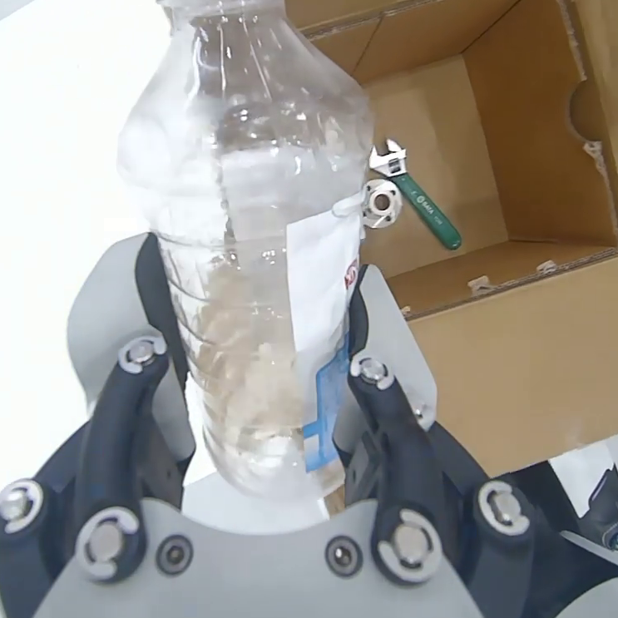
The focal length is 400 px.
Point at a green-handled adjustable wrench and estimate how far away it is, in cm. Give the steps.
Position in the image: (389, 162)
Endpoints: (383, 153), (461, 237)
Apparent size = √((461 − 383)² + (237 − 153)²) = 115 px
True size ≈ 12.9 cm
Depth = focal length × true size ÷ apparent size = 400 × 12.9 ÷ 115 = 44.9 cm
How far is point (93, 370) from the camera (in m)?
0.093
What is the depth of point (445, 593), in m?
0.055
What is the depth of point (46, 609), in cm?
5.2
